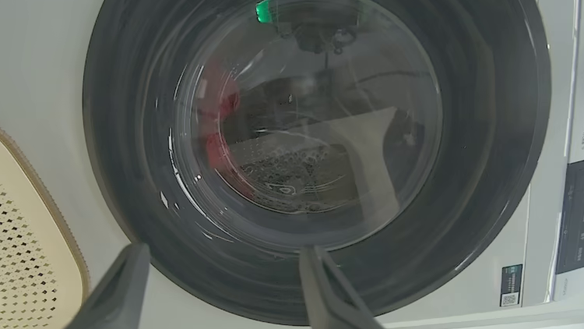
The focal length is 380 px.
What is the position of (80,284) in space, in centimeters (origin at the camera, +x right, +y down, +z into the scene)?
(-27.6, 15.5, 44.6)

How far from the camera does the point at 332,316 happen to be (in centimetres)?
7.6

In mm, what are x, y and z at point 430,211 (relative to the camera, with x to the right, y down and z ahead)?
(153, 55, 449)

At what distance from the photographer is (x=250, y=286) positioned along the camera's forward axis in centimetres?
46.4

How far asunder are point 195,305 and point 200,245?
0.114 metres

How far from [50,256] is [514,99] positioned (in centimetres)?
54.3

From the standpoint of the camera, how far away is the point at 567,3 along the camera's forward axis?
40.2 centimetres

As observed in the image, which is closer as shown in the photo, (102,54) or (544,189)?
(102,54)

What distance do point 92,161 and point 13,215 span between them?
13.0cm

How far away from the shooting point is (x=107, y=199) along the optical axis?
1.368ft

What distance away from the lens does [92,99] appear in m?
0.384

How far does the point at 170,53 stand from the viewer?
41.3 cm

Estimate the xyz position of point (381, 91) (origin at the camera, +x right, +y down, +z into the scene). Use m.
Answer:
(0.098, -0.079, 0.461)

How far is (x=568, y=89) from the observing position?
43.0 centimetres

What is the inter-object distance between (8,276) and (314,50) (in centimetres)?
48.0

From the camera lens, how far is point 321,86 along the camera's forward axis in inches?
18.57

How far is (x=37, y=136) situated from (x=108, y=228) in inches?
5.55

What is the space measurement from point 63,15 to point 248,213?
31.5 cm

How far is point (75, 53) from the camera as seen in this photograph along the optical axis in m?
0.398
